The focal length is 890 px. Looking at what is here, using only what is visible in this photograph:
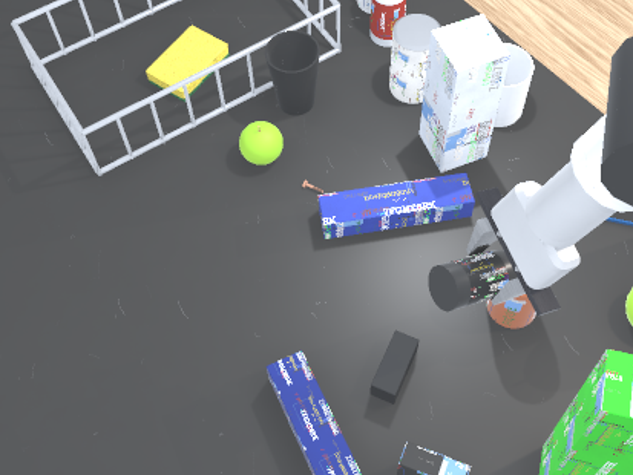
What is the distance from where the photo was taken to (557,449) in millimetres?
913

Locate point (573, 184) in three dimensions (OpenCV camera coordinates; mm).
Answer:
(192, -39, 657)

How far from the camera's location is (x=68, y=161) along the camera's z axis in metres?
1.23

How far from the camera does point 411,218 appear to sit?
114.3 cm

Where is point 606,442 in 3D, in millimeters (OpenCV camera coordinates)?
(256, 181, 792)

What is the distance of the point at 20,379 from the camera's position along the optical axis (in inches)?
42.38

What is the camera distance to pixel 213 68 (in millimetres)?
1173

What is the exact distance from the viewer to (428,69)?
3.618 feet

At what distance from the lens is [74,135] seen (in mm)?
1239

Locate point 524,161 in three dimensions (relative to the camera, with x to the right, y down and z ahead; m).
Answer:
(0.285, -0.104, 1.205)

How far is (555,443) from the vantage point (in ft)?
3.05

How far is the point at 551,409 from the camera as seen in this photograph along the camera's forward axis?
103.8 centimetres
